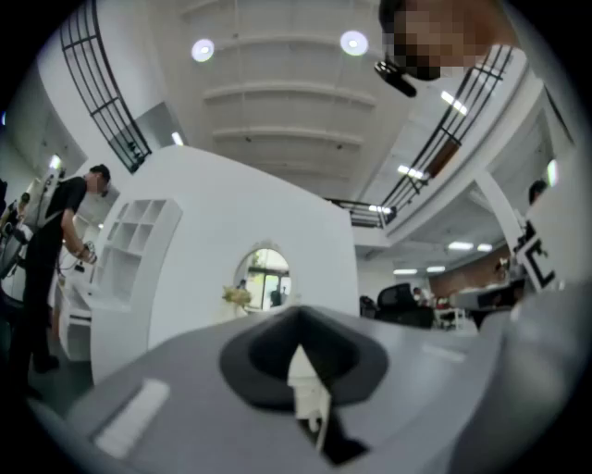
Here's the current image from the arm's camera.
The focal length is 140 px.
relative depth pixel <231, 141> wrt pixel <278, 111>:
0.69 metres
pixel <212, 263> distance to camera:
1.10 metres
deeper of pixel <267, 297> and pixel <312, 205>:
Pixel <312, 205>
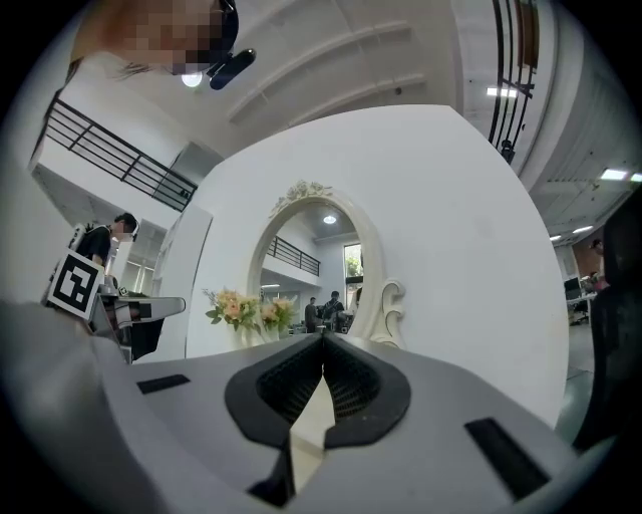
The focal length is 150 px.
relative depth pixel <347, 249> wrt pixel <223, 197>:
-0.76 metres
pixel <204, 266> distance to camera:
0.94 metres
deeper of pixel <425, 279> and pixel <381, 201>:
Pixel <381, 201>
